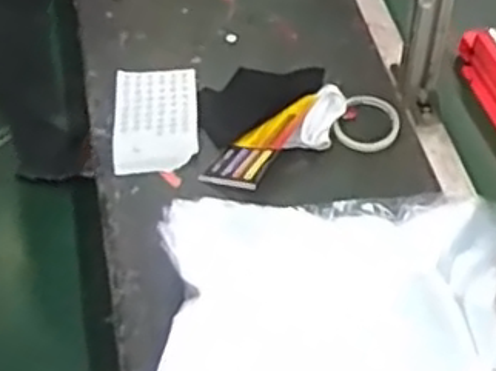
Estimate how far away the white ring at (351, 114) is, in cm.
111.3
